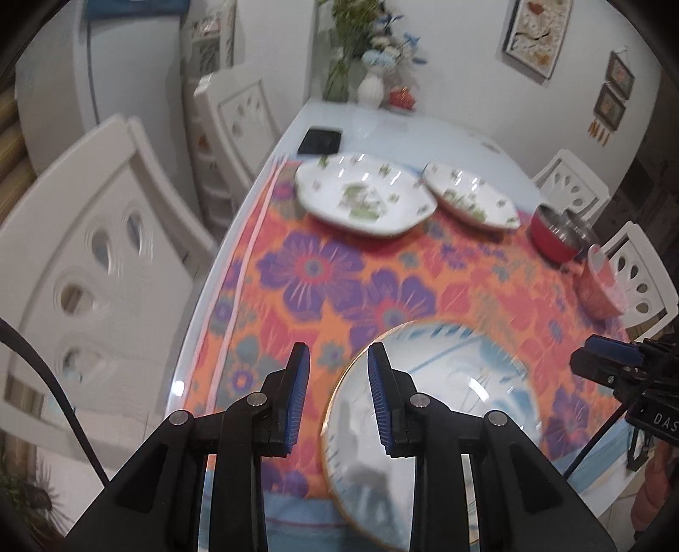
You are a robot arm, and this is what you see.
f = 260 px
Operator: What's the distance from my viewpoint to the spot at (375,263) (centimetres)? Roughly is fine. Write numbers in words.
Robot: twenty-nine centimetres
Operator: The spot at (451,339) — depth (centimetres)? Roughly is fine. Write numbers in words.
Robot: twenty-one centimetres
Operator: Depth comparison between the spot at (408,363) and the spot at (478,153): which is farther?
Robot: the spot at (478,153)
